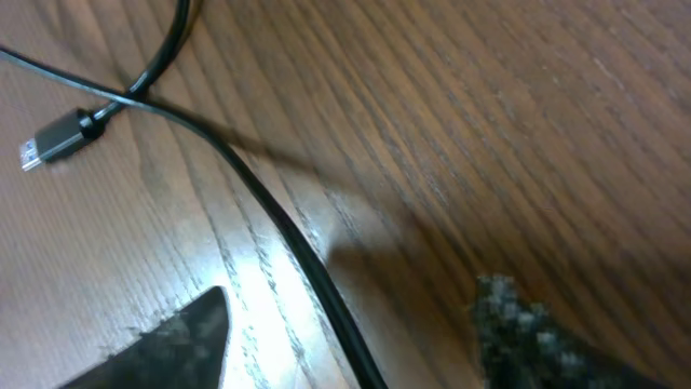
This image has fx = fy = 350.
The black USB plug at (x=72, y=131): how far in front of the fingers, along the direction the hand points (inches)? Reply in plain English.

About 3.2 inches, forward only.

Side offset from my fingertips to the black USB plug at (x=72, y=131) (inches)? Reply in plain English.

Roughly 4.8 inches left for the black USB plug at (x=72, y=131).

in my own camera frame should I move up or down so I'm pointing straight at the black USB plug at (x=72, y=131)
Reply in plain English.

Head up to aim at the black USB plug at (x=72, y=131).

